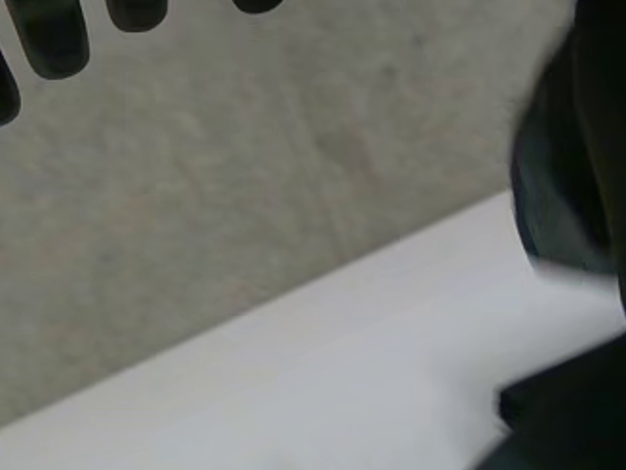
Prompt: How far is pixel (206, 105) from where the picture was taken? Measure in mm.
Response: 667 mm.

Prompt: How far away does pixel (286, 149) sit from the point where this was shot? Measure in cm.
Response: 69.2 cm.

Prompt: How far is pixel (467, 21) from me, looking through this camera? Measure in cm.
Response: 72.7 cm.

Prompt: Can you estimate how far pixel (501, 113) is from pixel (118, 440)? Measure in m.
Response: 0.474 m.

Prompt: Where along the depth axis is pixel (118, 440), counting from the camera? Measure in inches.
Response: 21.1 in.

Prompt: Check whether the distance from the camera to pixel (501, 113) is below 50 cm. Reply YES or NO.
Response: NO.

